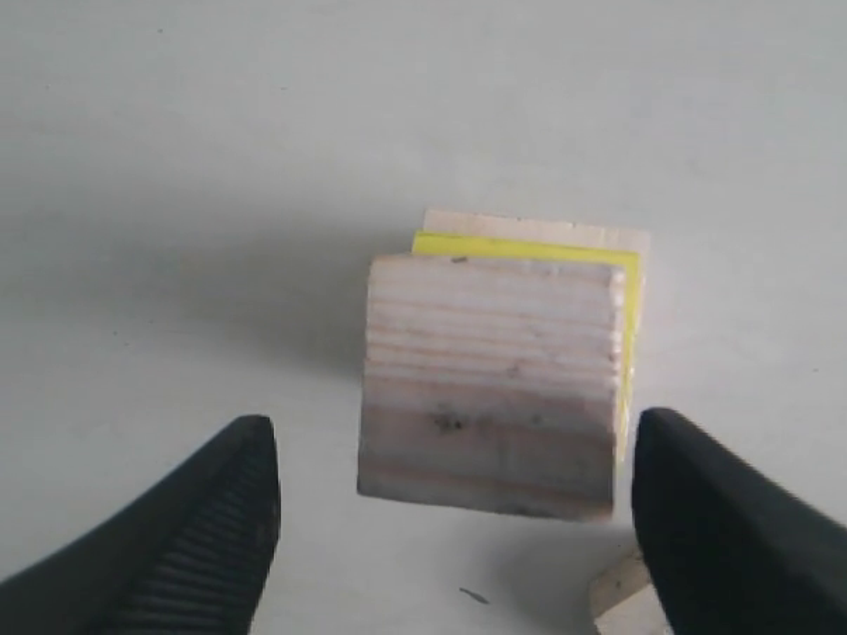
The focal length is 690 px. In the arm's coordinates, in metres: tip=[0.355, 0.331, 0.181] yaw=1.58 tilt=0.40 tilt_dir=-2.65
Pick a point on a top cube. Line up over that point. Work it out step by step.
Top cube: pixel (490, 384)
Where the gripper would land: (467, 445)
Gap right in the picture ≈ 0.004 m
Gap up in the picture ≈ 0.012 m
Picture right, in the arm's axes = (cos(yaw), sin(yaw)) = (cos(1.58), sin(1.58)) = (-0.009, 1.000)
Picture up, in the arm's axes = (-sin(yaw), cos(yaw)) = (-1.000, -0.009)
Move = gap right · picture right + gap up · picture up = 0.004 · (-0.009, 1.000) + 0.012 · (-1.000, -0.009) = (-0.012, 0.004) m
Target = tip + move = (0.355, 0.331) + (-0.012, 0.004) = (0.343, 0.335) m
Length of the move = √((-0.012)² + 0.004²) = 0.013 m
Already lined up (within 0.02 m)? 0.013 < 0.02, so yes
